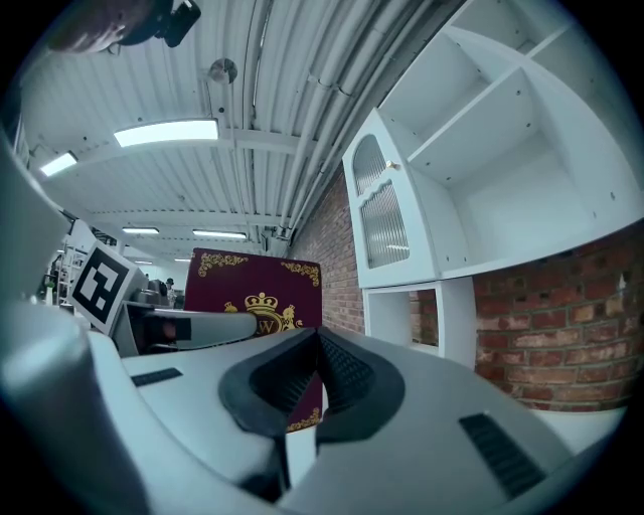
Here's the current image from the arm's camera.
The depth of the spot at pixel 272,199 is 270.4 cm.
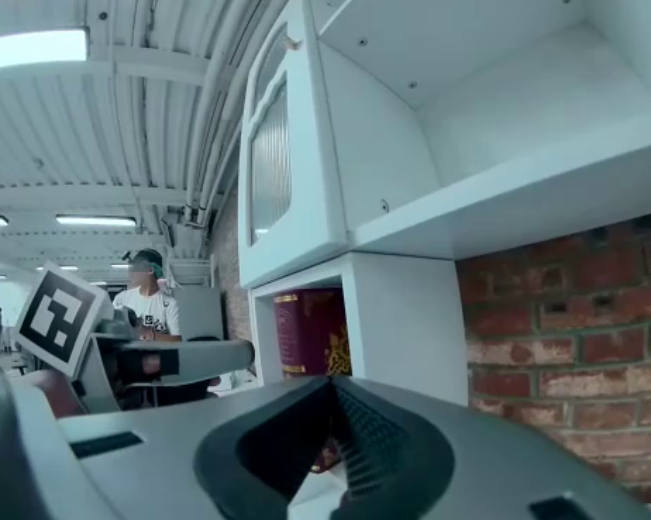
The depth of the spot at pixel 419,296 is 21.6 cm.
